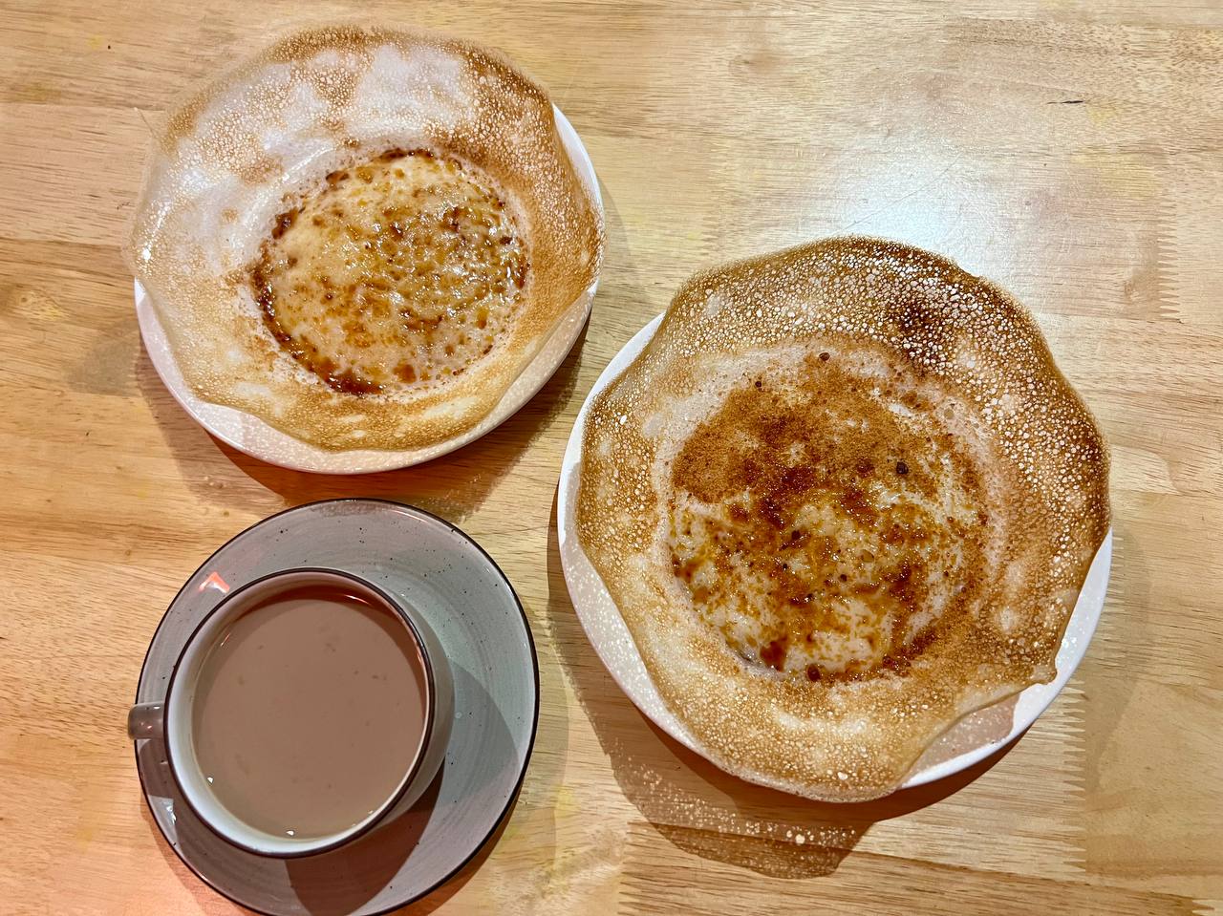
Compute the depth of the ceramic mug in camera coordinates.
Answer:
Approximately 33.5 centimetres.
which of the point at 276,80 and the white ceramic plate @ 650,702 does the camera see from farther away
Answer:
The point at 276,80.
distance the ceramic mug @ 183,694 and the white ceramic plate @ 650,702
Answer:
Approximately 16.3 centimetres.
